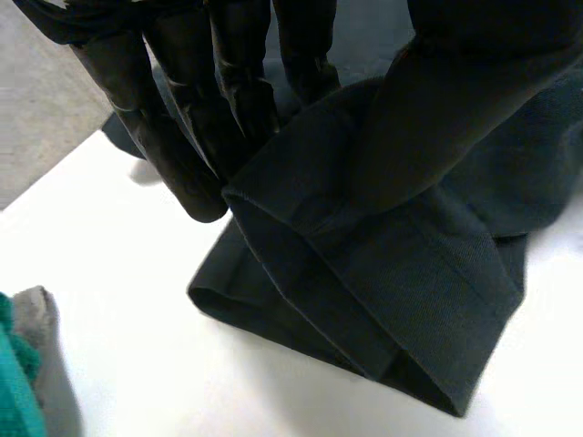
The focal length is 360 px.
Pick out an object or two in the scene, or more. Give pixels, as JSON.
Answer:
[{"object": "leg hem", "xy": [364, 301]}]

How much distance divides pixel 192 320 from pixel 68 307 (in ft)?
0.439

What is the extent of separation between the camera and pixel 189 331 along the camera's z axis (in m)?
0.219

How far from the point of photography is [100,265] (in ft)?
1.019

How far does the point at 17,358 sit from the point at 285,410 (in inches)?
6.80

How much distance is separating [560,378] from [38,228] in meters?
0.495

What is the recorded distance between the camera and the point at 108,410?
20.6cm

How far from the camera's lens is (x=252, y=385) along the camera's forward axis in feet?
0.590

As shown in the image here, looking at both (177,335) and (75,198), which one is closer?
(177,335)

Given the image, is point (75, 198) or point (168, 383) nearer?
point (168, 383)

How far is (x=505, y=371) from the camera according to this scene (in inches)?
5.60

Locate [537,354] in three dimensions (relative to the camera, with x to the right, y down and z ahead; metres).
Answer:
(0.098, 0.053, 0.142)

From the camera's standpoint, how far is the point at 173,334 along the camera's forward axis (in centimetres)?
22.3

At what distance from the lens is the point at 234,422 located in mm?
171

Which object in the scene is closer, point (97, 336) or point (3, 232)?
point (97, 336)

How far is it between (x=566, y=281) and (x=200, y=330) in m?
0.190

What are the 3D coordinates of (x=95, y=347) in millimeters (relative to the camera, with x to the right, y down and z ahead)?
(-136, 87, 245)

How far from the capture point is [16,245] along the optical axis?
1.361 feet
